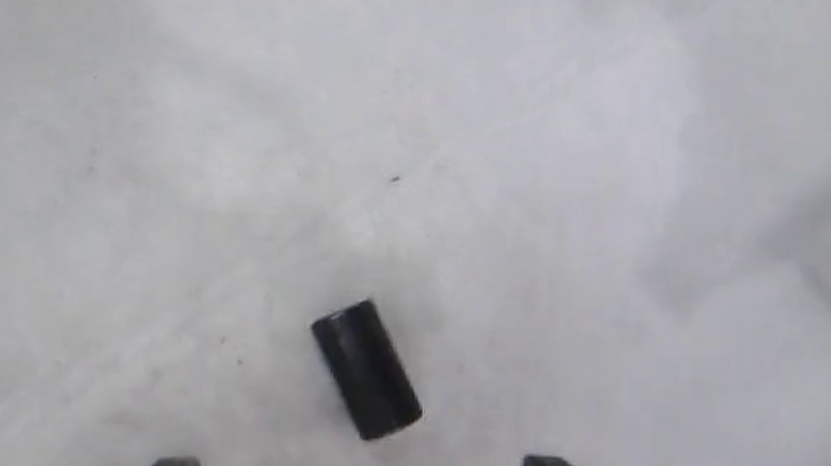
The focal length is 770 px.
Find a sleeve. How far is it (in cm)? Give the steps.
Location: (367, 370)
Edge pixels: (340, 311), (395, 433)
Apparent size = √((395 − 340)² + (433 − 311)²) = 134 px
Real size ≈ 3.9 cm
Distance from the camera = focal length × real size / apparent size = 770 × 3.9 / 134 = 22.4 cm
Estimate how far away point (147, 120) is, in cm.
21.8
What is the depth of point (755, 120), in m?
0.32
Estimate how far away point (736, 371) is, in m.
0.28
